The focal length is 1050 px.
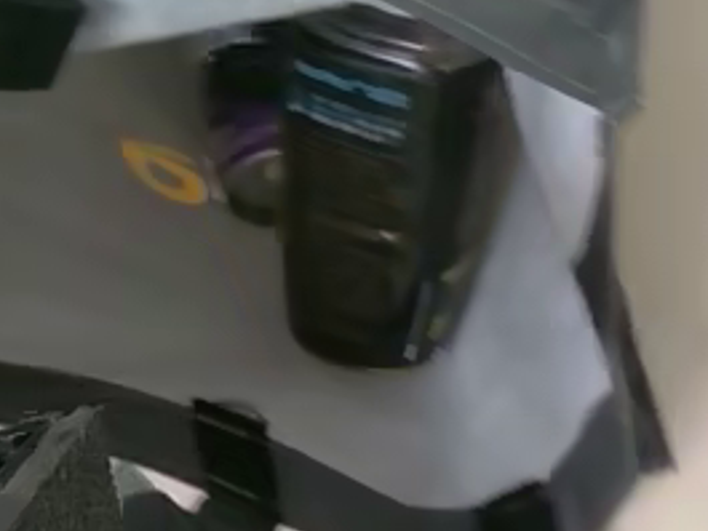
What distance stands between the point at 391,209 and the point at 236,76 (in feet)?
0.36

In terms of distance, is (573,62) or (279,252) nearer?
(573,62)

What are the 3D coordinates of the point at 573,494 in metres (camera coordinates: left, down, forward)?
(-0.075, 0.079, 0.353)

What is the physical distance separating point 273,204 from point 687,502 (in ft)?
0.61

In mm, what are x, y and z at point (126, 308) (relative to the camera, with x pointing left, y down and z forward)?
(69, 14, 343)

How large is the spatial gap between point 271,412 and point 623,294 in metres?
0.15

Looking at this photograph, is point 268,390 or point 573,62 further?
point 268,390

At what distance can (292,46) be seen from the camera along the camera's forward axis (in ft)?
1.05

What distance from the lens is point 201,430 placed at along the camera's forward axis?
30.2 cm

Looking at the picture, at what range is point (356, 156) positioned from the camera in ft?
1.09

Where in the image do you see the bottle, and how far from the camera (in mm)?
(370,201), 340 mm

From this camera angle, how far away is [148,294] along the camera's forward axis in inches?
14.00

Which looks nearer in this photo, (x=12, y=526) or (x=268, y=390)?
(x=12, y=526)

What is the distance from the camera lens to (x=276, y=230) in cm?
40.3

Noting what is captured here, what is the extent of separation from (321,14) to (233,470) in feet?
0.43

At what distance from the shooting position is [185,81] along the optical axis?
433 millimetres

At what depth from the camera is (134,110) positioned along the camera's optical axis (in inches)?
16.33

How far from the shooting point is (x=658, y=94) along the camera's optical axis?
1.426 ft
